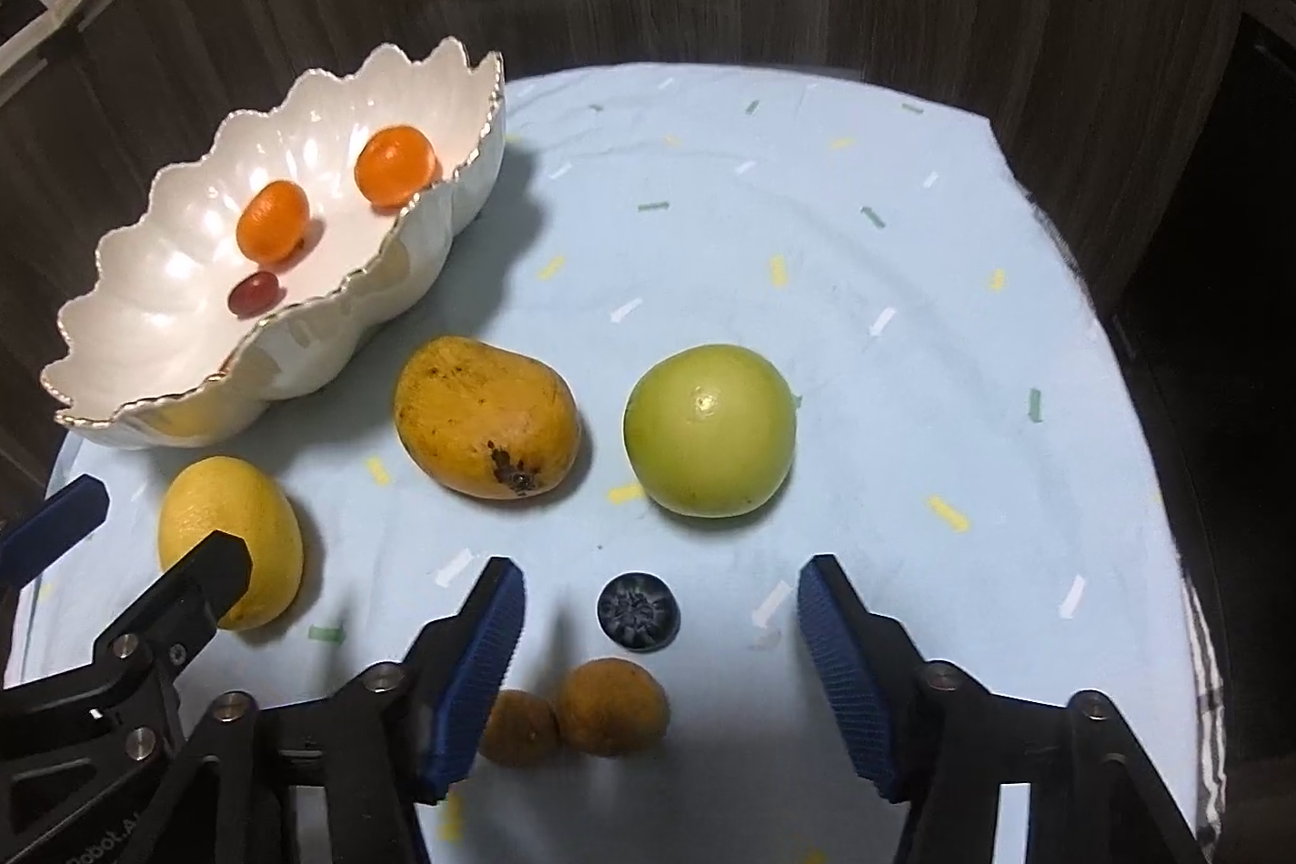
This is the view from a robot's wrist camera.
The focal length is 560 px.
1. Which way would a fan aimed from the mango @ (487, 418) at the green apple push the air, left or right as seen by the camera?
Right
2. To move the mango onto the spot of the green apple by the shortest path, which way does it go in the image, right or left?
Right
